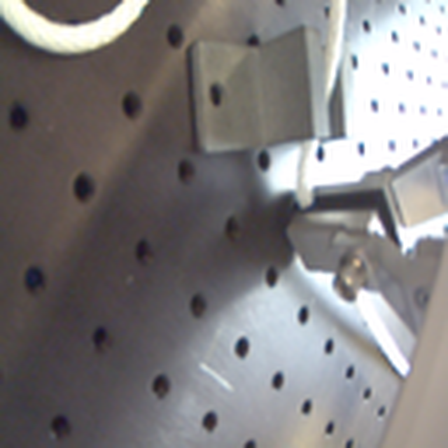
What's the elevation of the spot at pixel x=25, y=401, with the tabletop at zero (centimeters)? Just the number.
0
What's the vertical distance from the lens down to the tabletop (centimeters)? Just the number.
11
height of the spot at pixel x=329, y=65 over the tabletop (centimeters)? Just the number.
3
